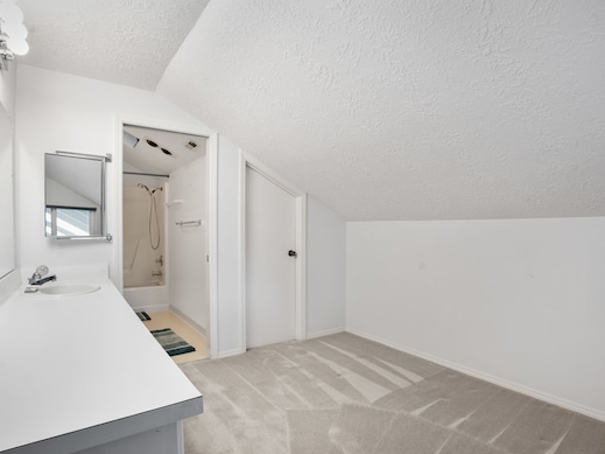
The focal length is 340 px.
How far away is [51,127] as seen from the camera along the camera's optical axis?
2257 millimetres

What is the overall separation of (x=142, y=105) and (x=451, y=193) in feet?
7.60

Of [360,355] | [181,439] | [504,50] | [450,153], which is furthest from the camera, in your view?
[360,355]

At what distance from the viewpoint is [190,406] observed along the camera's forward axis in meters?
0.65

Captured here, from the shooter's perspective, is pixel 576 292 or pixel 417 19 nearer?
pixel 417 19

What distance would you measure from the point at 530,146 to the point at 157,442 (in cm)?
183

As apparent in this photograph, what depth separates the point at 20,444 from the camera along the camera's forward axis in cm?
52

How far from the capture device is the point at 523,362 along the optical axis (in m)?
2.17

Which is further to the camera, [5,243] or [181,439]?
[5,243]

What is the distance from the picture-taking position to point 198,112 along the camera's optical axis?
2.65 m

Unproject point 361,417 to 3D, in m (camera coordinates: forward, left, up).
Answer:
(1.88, -0.34, -1.08)

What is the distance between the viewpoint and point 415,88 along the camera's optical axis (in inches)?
61.0

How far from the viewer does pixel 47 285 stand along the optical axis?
2.07 metres

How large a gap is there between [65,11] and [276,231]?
6.85 feet

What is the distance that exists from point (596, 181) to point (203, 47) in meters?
2.17

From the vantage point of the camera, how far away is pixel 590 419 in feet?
6.06

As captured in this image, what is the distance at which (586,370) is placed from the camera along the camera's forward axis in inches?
75.1

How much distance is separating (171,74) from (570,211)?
264cm

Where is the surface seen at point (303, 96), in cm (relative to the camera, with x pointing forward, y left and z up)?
(192, -1, 74)

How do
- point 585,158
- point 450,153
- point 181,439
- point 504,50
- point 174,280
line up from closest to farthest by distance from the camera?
point 181,439
point 504,50
point 585,158
point 450,153
point 174,280

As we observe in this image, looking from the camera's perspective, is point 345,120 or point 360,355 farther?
point 360,355

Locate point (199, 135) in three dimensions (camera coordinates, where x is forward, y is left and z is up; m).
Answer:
(2.78, 0.83, 0.74)

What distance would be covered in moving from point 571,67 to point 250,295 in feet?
8.63
